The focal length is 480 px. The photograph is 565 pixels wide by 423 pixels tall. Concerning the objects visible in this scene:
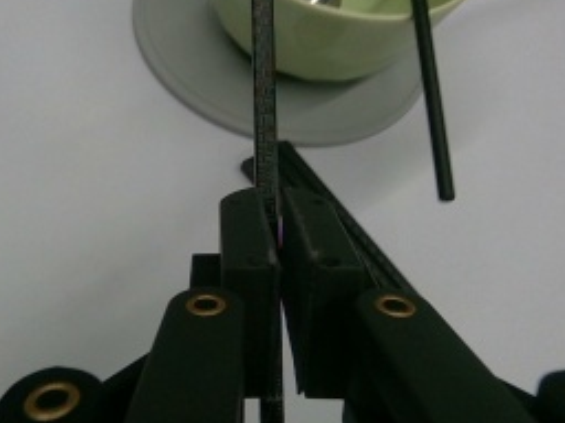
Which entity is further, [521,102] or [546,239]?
[521,102]

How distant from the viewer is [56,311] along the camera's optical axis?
16.8 cm

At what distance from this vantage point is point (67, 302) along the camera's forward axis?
17.0 cm

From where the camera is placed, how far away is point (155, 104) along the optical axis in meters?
0.21

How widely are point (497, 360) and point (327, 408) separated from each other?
0.242ft

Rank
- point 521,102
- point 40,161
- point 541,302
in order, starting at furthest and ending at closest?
point 521,102, point 541,302, point 40,161

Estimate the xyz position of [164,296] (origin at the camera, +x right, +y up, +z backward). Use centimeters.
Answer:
(-4.5, -3.2, -18.0)

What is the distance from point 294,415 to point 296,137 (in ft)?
0.38

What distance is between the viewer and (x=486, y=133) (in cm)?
25.2

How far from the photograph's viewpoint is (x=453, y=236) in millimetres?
221

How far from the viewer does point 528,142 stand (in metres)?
0.26

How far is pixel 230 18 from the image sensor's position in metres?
0.20

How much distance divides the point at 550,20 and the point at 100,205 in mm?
287

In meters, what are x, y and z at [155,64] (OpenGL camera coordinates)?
(-0.060, 0.069, -0.219)

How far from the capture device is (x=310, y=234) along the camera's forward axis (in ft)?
0.28

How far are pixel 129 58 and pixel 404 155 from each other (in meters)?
0.14

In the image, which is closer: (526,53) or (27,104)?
(27,104)
